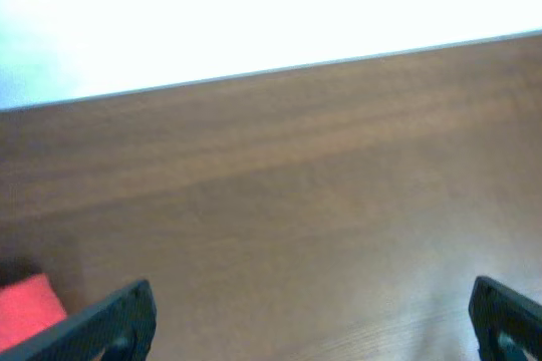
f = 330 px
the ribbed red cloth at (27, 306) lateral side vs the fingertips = left
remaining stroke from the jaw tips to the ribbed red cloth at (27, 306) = 16 centimeters
